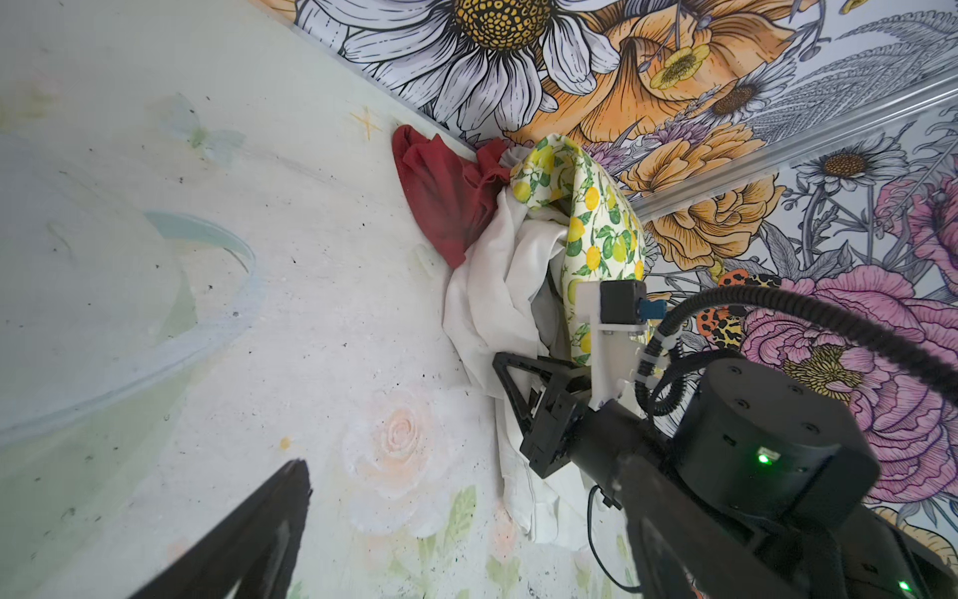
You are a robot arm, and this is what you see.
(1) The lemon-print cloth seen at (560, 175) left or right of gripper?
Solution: right
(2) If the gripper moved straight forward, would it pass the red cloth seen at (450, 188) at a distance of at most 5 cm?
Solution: Yes.
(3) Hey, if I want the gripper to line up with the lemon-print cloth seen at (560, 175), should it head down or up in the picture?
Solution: up
